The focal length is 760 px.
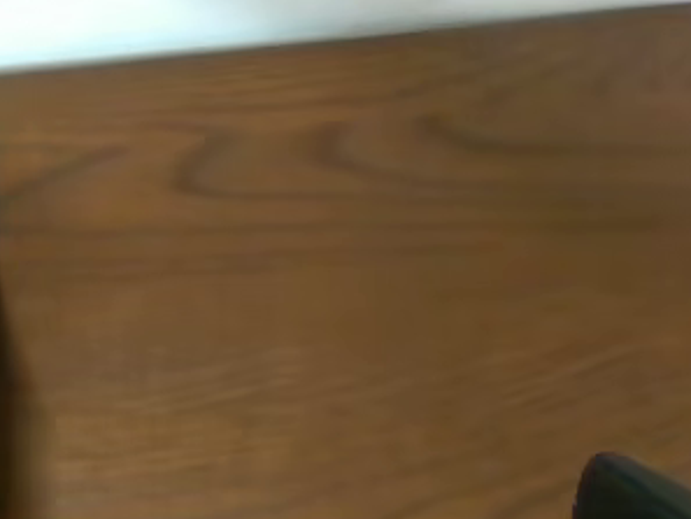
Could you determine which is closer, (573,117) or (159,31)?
(159,31)

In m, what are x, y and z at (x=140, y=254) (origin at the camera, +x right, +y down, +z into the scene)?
(-0.129, -0.003, 0.465)

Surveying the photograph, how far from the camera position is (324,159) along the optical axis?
0.503 metres

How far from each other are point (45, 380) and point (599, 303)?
338 millimetres

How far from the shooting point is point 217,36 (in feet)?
1.692

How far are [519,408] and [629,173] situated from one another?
17.4 centimetres

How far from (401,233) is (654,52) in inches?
8.87

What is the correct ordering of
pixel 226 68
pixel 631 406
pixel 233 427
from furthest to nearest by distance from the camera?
pixel 226 68
pixel 631 406
pixel 233 427

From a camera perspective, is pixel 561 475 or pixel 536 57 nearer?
pixel 561 475

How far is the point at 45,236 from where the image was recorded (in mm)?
460

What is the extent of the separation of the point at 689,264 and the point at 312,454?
26.1cm

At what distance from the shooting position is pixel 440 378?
1.527 ft

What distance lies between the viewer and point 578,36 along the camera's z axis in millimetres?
558

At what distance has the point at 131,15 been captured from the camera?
0.480 metres

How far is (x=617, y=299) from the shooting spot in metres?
0.496

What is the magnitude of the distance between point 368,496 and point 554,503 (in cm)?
10.2

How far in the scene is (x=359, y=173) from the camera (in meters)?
0.503

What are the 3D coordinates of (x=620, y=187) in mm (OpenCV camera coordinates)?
(171, -47, 522)

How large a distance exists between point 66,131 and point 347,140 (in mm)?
190

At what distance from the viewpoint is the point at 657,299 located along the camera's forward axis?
0.499 metres

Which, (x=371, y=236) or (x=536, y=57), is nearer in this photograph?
(x=371, y=236)

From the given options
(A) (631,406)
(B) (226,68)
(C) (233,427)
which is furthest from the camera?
(B) (226,68)

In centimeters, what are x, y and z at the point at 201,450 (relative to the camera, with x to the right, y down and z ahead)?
(-8.4, 11.0, 43.2)
